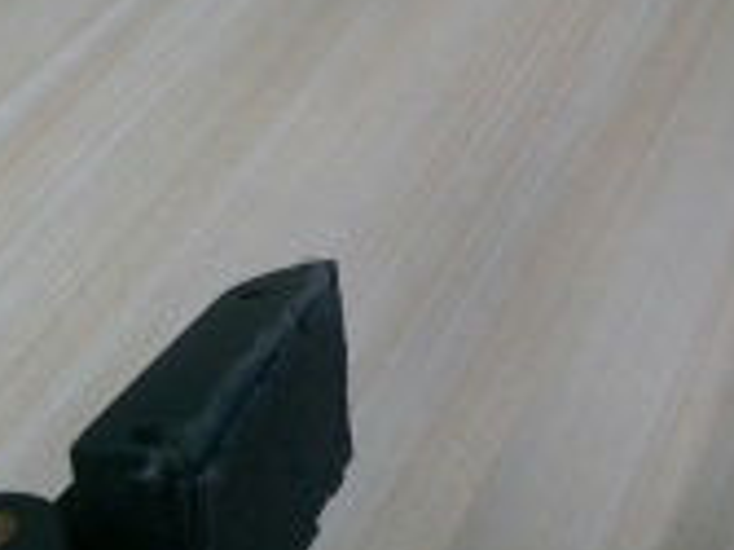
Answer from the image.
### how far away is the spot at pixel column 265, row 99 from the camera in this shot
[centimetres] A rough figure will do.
18 centimetres

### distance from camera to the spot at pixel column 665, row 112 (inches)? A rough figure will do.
7 inches

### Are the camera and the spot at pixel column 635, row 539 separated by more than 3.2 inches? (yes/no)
yes

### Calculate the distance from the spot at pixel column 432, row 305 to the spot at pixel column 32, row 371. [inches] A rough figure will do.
2 inches

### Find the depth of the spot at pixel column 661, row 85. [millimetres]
175 millimetres

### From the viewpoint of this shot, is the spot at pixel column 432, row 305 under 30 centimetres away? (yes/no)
yes

